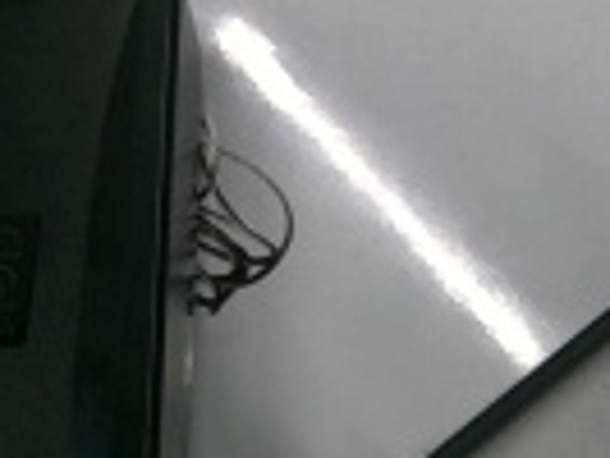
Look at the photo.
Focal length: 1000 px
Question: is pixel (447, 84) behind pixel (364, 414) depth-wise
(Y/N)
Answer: Y

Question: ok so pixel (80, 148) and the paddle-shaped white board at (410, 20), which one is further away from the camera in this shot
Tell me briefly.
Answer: The paddle-shaped white board at (410, 20), it's more distant.

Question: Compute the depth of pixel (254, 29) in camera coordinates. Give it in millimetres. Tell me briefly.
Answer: 200 millimetres from the camera.

